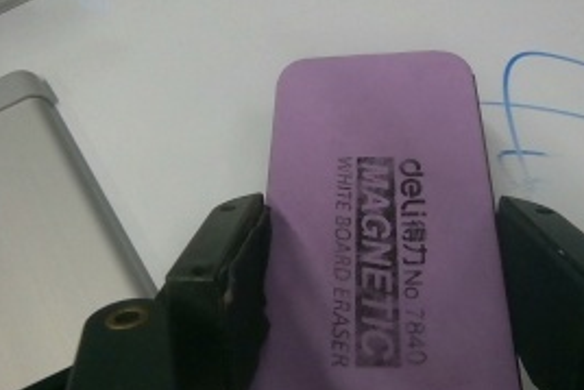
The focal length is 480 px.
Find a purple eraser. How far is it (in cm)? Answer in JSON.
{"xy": [386, 388], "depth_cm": 7.6}
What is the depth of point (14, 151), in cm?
14.5
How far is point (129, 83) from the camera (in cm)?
16.5
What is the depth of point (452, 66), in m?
0.101
